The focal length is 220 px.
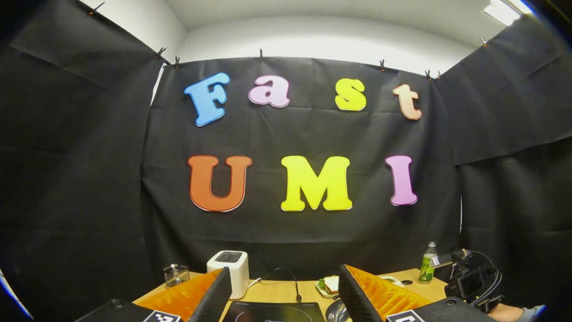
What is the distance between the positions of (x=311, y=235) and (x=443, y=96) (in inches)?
52.46

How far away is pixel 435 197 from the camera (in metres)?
0.977

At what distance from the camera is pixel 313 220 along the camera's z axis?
100.3cm

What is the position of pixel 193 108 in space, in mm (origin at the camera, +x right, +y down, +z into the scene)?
(-559, -373, 1178)

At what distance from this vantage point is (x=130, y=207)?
0.843 meters

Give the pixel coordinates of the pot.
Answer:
[340, 321]

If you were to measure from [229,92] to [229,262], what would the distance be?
42.39 inches

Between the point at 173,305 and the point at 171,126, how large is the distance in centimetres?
125.2

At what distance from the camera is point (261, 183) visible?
1057 mm

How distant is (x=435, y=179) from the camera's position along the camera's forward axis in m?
0.999

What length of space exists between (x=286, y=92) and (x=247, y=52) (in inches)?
22.99

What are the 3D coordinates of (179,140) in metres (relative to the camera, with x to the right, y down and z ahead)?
(-0.602, -0.142, 1.091)

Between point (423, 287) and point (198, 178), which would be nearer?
point (423, 287)

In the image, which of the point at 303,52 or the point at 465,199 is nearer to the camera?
the point at 465,199

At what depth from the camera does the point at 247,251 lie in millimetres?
931

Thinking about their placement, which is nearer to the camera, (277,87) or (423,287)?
(423,287)

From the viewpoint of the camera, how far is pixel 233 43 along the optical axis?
1924 mm

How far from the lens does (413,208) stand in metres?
0.981
